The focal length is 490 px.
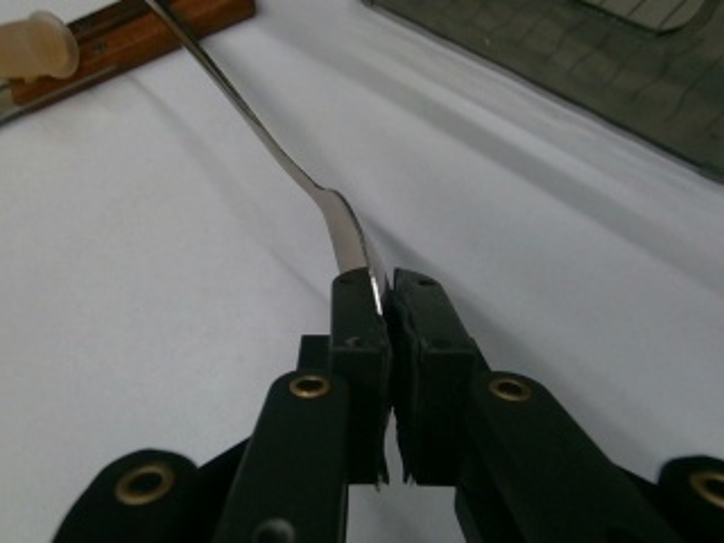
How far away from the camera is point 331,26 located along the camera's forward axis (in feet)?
0.60

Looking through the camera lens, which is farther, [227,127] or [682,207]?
[227,127]

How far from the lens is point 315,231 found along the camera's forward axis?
0.14m

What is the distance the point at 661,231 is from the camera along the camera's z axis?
13.3 centimetres

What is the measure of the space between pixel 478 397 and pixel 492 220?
0.260ft

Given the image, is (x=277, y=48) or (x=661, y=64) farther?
(x=277, y=48)

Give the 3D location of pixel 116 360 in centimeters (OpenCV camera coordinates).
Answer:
(-6.8, 2.5, 13.1)

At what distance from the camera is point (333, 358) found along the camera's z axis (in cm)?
7.5

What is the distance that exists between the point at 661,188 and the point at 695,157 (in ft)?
0.04

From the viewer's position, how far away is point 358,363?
75 mm

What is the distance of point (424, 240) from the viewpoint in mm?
139

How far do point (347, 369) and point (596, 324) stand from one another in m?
0.08

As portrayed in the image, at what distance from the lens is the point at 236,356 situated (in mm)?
128

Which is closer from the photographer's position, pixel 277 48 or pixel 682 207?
pixel 682 207

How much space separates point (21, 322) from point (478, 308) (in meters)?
0.13

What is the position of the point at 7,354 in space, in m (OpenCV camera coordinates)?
(-0.103, 0.024, 0.135)

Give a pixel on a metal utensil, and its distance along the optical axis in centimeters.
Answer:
[340,225], 13.9 centimeters

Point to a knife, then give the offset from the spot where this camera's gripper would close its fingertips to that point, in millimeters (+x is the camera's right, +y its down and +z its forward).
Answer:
(154, 35), offset (-80, -98, 67)

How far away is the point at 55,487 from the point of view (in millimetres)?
117
